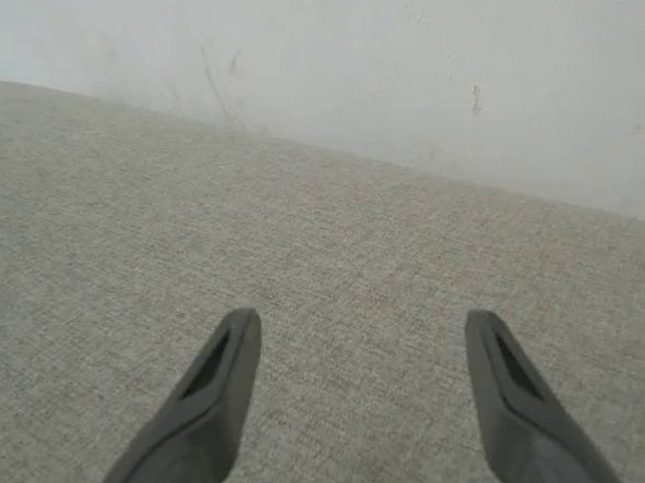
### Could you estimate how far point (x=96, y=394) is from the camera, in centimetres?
15.6 cm.

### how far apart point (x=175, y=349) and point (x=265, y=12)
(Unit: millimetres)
348 mm.

